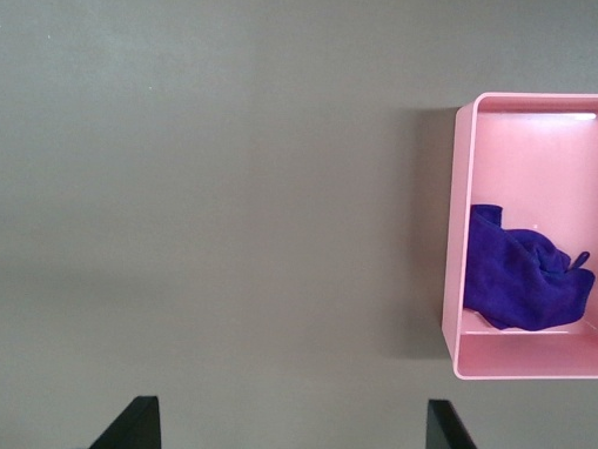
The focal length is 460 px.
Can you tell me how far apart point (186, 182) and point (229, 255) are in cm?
10.8

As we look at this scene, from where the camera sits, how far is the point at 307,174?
577 mm

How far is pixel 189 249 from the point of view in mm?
608

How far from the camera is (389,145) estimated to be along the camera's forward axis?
0.564 m

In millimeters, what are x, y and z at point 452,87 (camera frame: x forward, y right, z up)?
(545, 187, 166)

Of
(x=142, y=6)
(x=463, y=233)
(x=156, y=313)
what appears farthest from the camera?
(x=156, y=313)

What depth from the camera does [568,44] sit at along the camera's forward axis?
20.72 inches

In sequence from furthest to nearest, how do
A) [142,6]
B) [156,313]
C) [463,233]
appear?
[156,313], [142,6], [463,233]

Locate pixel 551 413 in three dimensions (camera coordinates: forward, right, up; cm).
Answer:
(62.5, 36.8, -27.5)

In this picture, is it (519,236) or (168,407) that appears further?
(168,407)

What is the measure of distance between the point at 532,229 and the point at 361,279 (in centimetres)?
23.3

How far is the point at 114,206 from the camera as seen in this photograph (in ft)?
1.980

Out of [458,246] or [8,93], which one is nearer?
[458,246]

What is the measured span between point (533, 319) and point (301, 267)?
31.1 centimetres

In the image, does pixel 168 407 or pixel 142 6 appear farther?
pixel 168 407

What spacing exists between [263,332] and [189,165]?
0.243m

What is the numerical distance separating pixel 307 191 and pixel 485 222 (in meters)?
0.229

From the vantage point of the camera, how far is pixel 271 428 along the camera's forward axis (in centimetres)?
65.8

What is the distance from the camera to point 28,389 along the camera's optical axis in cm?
66.9

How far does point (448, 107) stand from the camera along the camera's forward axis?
551 millimetres

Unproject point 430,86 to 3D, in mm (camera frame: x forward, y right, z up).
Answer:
(547, 160, 167)

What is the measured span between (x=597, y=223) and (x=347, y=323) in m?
0.354

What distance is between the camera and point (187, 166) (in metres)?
0.585
